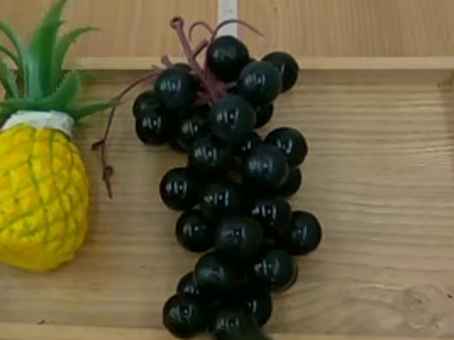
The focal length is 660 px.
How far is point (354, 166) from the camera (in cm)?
34.2
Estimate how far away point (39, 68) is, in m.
0.323
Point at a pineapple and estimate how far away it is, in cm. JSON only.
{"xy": [24, 202], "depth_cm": 28.6}
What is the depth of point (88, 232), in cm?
33.9
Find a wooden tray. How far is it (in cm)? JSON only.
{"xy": [405, 286], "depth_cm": 31.2}
